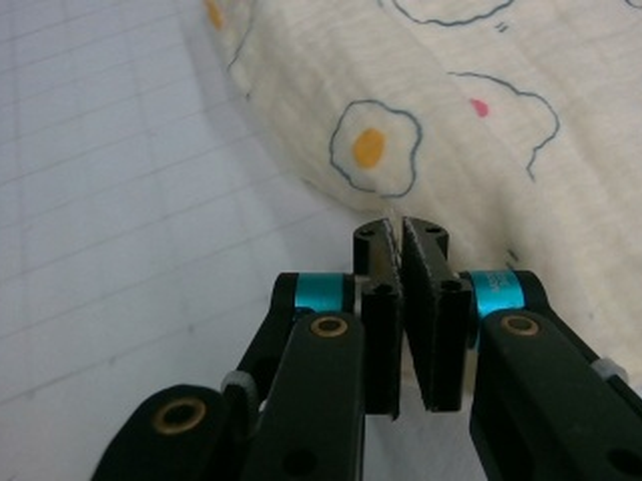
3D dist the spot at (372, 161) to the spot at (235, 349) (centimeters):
6.5
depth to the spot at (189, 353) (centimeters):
12.8
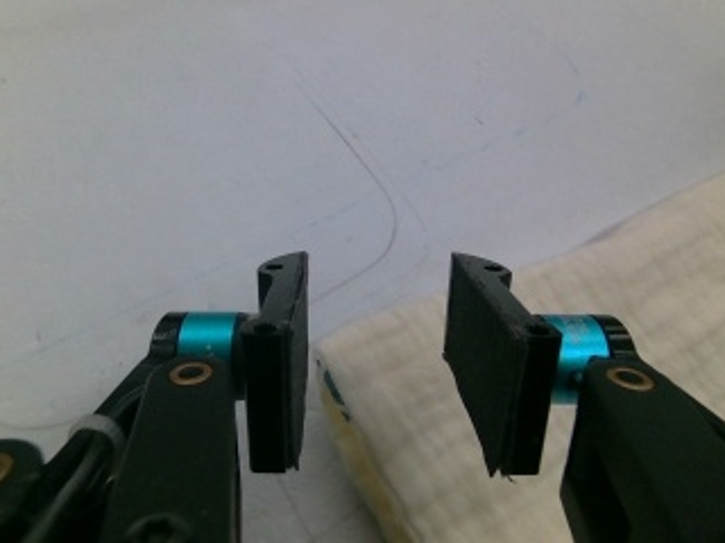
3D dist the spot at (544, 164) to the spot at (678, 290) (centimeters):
6.8
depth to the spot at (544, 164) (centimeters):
20.7
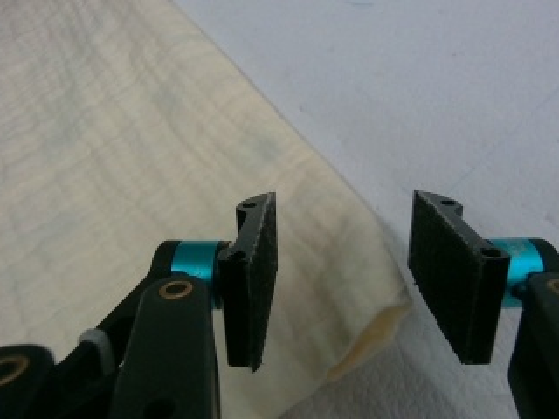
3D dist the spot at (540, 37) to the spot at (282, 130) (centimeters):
10.5
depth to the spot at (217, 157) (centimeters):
15.5
